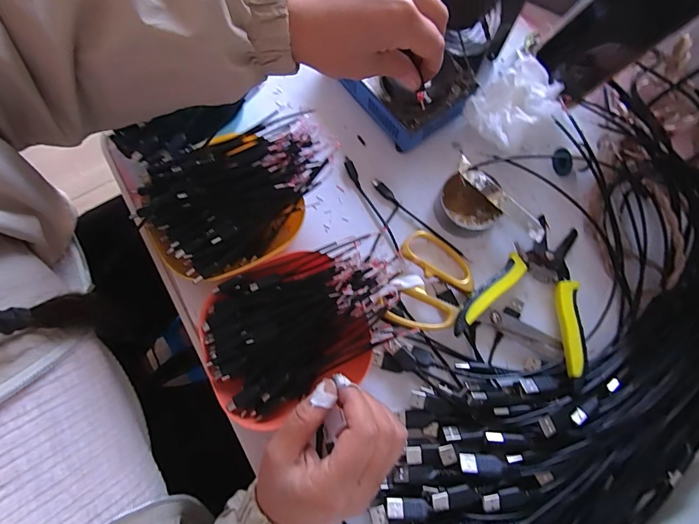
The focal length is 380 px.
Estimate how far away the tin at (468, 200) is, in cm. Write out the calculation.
Opposite edges: (442, 185), (490, 228)
True size parallel to the image plane ≈ 6.4 cm
Size in pixels = √((490 - 442)² + (228 - 185)²) = 64 px
Depth = focal length × true size / size in pixels = 380 × 6.4 / 64 = 38.0 cm
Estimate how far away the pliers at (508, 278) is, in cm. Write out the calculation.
Opposite edges: (572, 228), (572, 378)
True size parallel to the image plane ≈ 14.0 cm
Size in pixels = 378 - 228 = 150 px
Depth = focal length × true size / size in pixels = 380 × 14.0 / 150 = 35.5 cm
